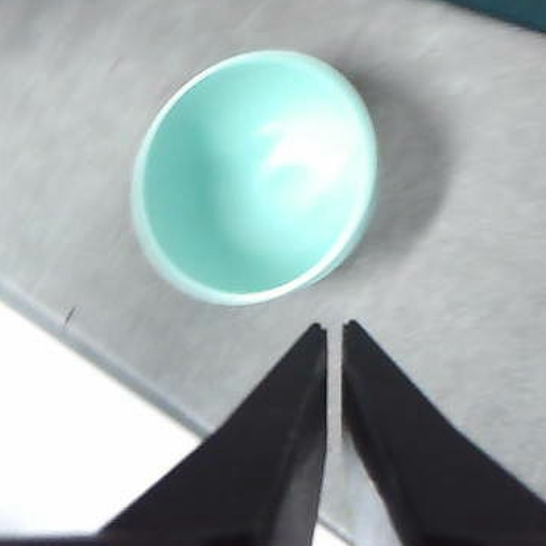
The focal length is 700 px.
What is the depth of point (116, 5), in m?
0.450
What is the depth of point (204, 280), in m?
0.322
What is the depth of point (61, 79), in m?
0.448
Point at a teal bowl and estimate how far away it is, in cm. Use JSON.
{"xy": [254, 177], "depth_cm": 37.9}
